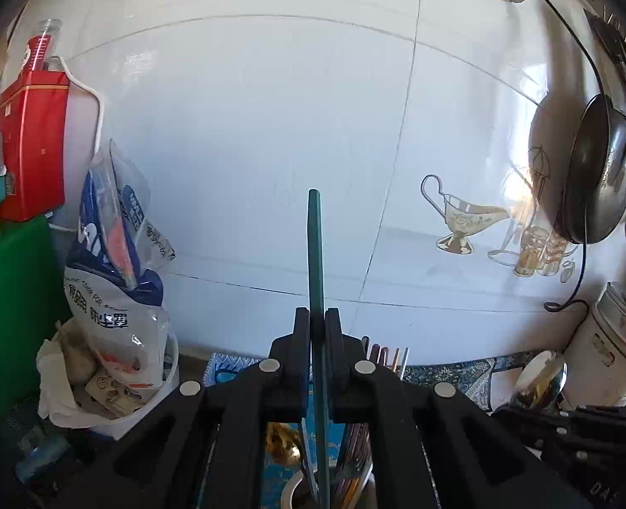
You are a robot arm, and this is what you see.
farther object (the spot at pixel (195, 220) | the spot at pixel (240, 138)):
The spot at pixel (195, 220).
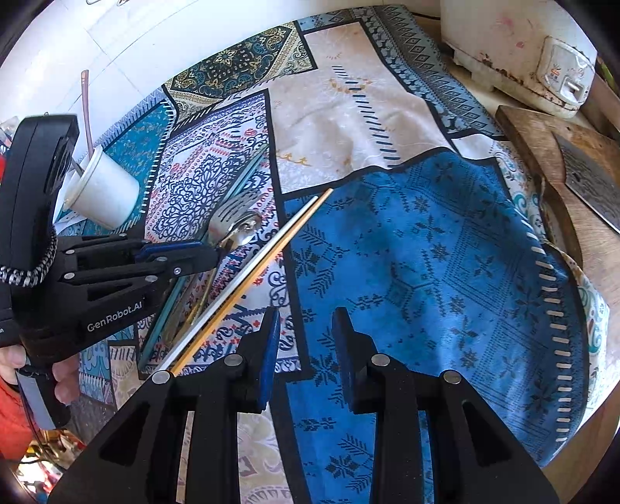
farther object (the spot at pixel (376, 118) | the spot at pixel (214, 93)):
The spot at pixel (214, 93).
